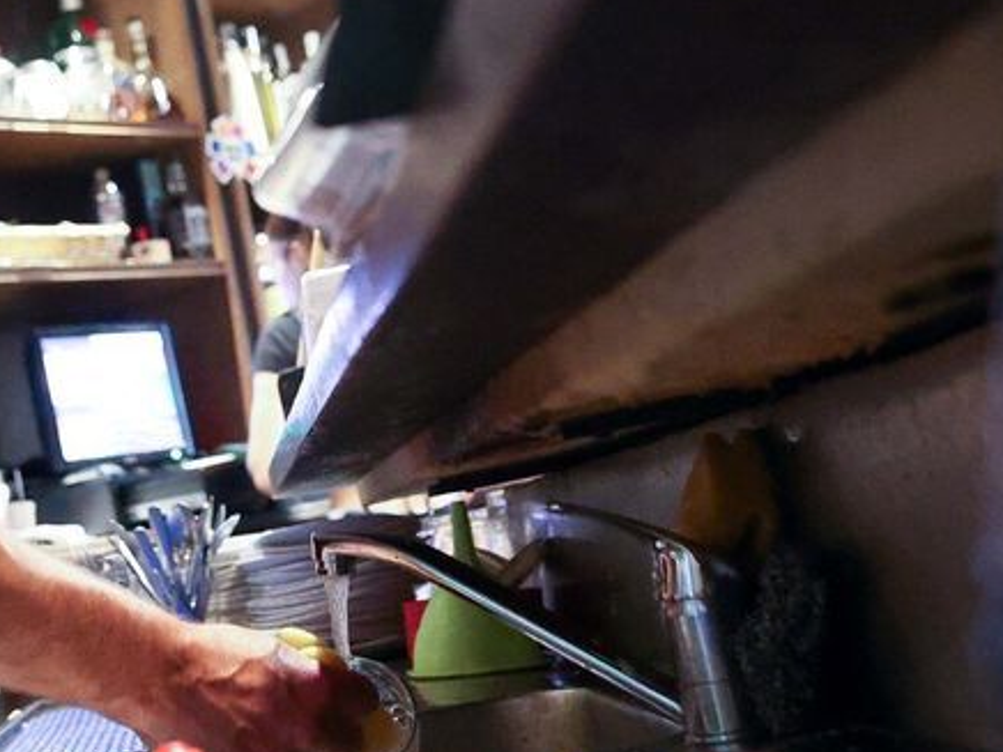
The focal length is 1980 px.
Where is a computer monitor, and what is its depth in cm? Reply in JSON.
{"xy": [109, 392], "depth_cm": 388.8}
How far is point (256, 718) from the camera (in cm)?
123.1
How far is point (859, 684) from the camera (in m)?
1.176
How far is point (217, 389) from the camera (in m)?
4.048
